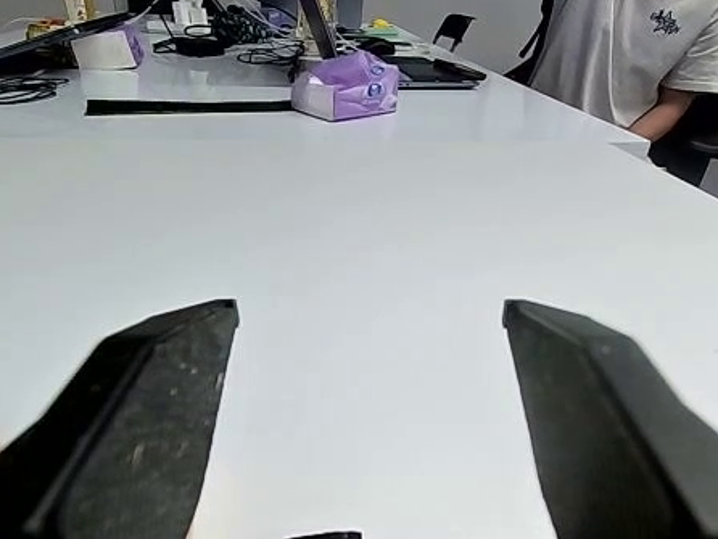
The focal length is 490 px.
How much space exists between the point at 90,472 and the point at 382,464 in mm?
140

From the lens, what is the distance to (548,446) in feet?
0.25

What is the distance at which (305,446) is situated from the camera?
18.8 centimetres

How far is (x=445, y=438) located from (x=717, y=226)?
0.33m

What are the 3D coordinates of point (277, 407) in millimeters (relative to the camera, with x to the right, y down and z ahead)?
(-34, 58, 206)

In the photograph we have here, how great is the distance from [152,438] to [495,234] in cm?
32.1

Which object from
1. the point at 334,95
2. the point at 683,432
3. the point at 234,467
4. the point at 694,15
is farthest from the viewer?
the point at 694,15

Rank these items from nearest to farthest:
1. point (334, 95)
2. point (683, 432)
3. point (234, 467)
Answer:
point (683, 432) < point (234, 467) < point (334, 95)

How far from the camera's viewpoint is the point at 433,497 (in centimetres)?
16.9

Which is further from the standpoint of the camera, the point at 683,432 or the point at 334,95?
the point at 334,95

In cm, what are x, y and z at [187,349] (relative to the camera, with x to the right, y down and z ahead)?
(-2.8, 1.3, 8.0)

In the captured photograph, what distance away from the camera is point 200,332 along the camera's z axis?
0.281 ft

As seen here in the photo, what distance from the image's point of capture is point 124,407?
63 millimetres

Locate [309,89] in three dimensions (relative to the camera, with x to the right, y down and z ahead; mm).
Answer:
(-61, -227, 629)

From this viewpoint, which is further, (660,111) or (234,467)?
(660,111)

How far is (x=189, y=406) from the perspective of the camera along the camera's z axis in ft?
0.26

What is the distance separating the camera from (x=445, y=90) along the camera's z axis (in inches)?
35.22

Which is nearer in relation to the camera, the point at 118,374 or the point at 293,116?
the point at 118,374

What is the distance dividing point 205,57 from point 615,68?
0.81 metres

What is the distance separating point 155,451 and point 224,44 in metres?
1.17

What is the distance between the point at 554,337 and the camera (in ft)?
0.24

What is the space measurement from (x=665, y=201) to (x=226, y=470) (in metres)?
0.42

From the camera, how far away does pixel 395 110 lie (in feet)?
2.24
